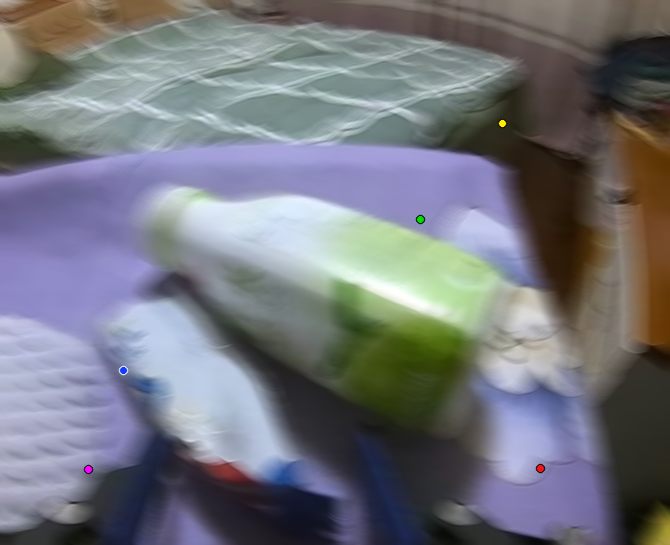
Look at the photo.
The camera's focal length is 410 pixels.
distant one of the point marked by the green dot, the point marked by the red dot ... The point marked by the green dot
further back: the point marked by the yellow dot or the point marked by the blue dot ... The point marked by the yellow dot
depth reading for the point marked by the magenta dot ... 10.3 cm
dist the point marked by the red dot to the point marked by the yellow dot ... 152.4 cm
